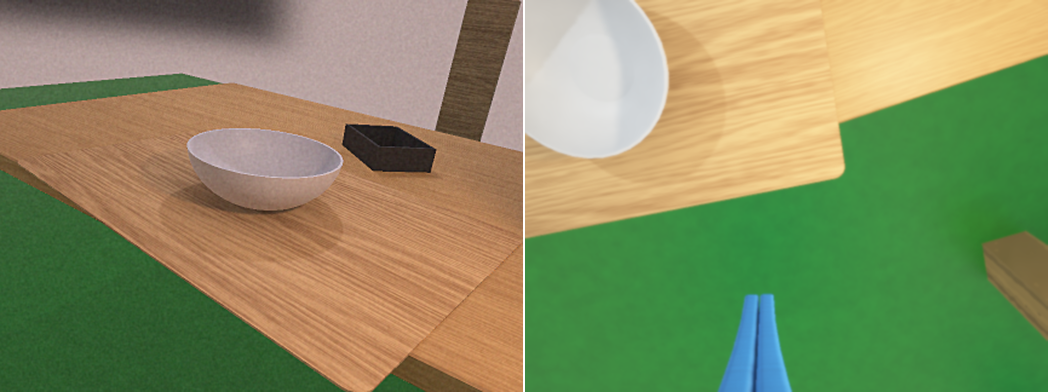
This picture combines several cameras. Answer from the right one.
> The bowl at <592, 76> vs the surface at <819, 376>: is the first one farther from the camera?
no
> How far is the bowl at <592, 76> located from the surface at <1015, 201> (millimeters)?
1576
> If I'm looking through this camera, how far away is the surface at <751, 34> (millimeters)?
430
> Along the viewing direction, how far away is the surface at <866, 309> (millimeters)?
1642
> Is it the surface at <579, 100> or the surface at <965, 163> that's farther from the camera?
surface at <965, 163>
